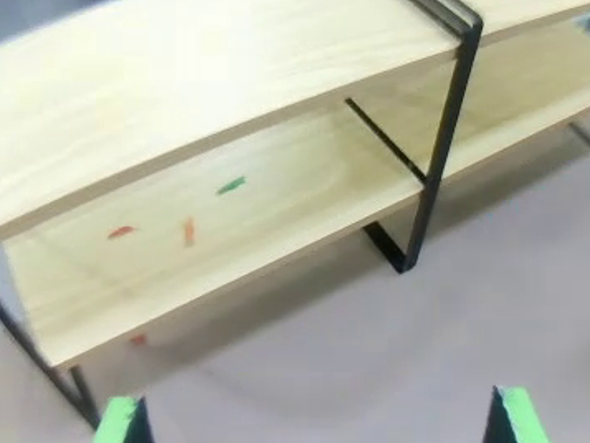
Estimate the real-world distance between the spot at (x=220, y=63) and the spot at (x=75, y=156).
(A) 10.3 inches
(B) 2.5 inches
(C) 5.1 inches
=> C
Does the camera see the spot at (x=15, y=90) from a shorter distance than the spot at (x=189, y=225)?
(A) Yes
(B) No
=> A
Is the spot at (x=75, y=156) or is the spot at (x=473, y=119) the farther one from the camera?
(A) the spot at (x=75, y=156)
(B) the spot at (x=473, y=119)
=> B
The spot at (x=108, y=66) is how far from the spot at (x=15, y=90)?
(A) 2.9 inches
(B) 1.6 inches
=> A
